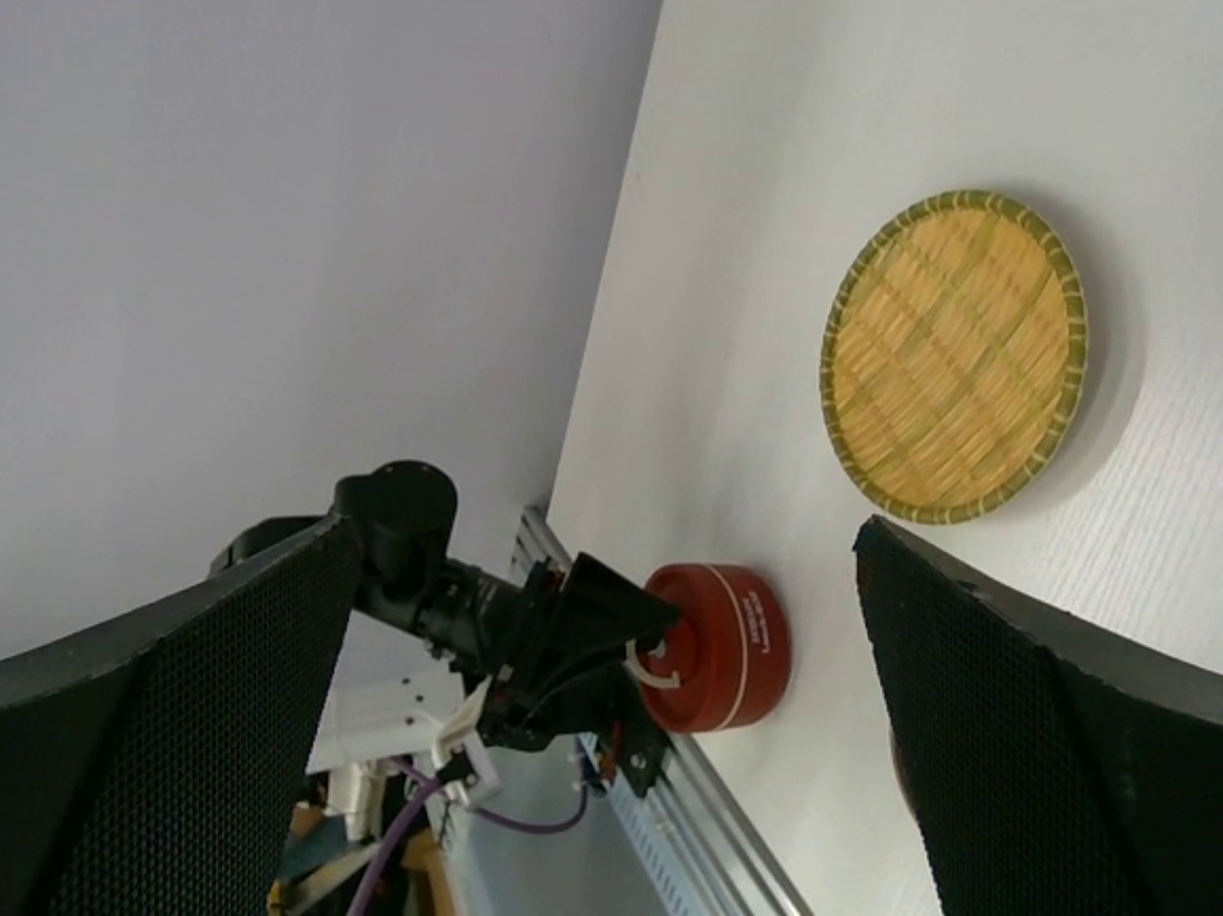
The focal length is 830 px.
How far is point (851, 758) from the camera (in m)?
0.51
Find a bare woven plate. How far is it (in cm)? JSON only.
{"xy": [953, 360], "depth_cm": 44.9}
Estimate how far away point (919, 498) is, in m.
0.45
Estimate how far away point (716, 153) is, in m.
0.69
